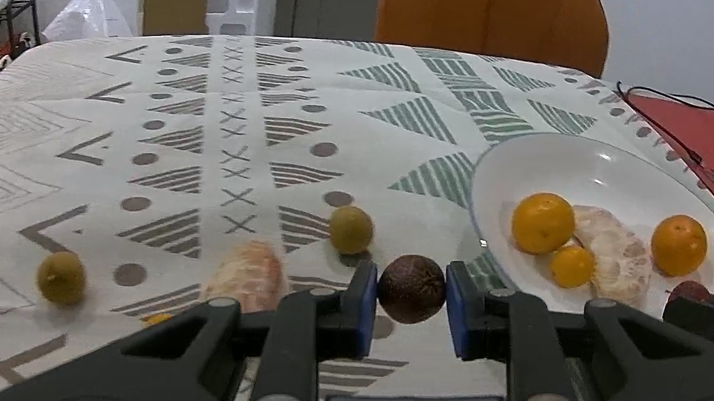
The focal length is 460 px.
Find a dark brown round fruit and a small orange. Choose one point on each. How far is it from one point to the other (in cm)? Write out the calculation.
Dark brown round fruit: pixel (410, 287), depth ≈ 13.2 cm
Small orange: pixel (678, 245), depth ≈ 27.0 cm
Offset across the image ≈ 18.0 cm
Depth offset = 27.0 - 13.2 = 13.8 cm
Total distance = sqrt(offset across the image^2 + depth offset^2) = sqrt(18.0^2 + 13.8^2) = 22.7 cm
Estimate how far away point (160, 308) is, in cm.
19.5
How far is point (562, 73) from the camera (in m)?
0.57
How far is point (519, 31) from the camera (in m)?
0.84
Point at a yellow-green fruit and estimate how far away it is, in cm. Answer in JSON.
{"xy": [59, 273], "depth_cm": 16.7}
